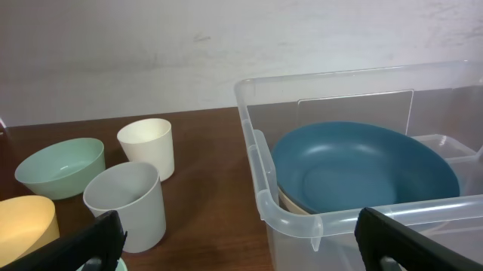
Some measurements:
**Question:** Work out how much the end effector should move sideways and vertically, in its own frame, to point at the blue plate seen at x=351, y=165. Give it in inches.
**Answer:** 6.1 inches right, 4.8 inches down

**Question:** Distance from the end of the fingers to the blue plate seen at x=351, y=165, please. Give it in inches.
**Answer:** 11.8 inches

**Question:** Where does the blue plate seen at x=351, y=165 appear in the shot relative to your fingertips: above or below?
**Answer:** above

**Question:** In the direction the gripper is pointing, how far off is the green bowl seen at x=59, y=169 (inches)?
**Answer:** 10.8 inches

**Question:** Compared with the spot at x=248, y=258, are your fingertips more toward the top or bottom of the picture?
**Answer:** top

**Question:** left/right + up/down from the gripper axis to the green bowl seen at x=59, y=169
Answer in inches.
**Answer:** 12.3 inches left, 6.4 inches down

